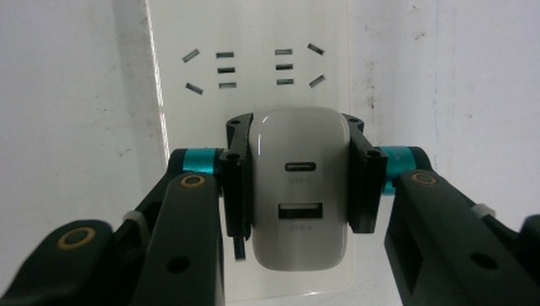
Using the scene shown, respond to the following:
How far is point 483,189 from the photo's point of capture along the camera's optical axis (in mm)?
172

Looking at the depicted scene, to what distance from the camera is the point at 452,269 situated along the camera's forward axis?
1.94 inches

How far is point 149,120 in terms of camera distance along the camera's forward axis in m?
0.15

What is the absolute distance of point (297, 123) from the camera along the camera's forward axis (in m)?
0.09

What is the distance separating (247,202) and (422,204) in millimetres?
50

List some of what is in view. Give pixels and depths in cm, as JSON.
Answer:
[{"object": "white USB charger", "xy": [299, 191], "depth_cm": 9.4}]

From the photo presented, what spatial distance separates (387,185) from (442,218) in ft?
0.09

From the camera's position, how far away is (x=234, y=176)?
82 millimetres

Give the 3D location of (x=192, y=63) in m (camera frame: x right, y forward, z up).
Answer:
(-0.033, 0.117, 0.038)

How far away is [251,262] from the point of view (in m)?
0.13

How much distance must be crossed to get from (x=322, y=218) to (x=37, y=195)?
6.03 inches

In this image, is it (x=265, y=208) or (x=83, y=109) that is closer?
(x=265, y=208)

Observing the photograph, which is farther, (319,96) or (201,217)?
(319,96)

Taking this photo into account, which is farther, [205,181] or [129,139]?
[129,139]

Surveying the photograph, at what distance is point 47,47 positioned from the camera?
0.452ft

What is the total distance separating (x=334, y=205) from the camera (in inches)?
3.77

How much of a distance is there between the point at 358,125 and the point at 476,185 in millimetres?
114

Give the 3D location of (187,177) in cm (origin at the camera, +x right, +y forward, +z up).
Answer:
(-2.3, 7.7, -0.7)
